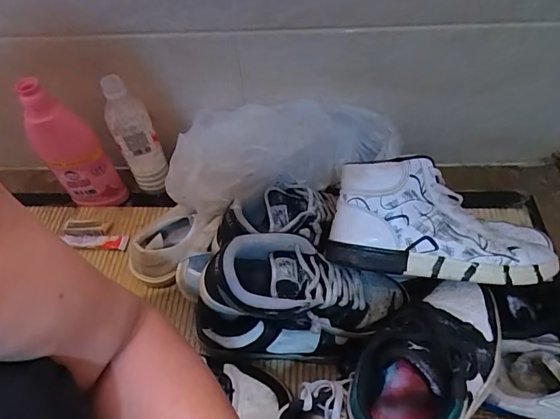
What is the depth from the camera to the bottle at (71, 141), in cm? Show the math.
Opposite edges: (19, 79), (118, 205)
Actual span parallel to the image plane ≈ 27.0 cm
Apparent span = √((118 − 19)² + (205 − 79)²) = 160 px
Focal length ≈ 400 px
Distance from the camera = focal length × actual span / apparent span = 400 × 27.0 / 160 = 67.5 cm
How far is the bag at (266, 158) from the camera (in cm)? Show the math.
Opposite edges: (165, 183), (395, 128)
Actual span parallel to the image plane ≈ 36.5 cm
Apparent span = √((395 − 165)² + (183 − 128)²) = 236 px
Distance from the camera = focal length × actual span / apparent span = 400 × 36.5 / 236 = 61.9 cm
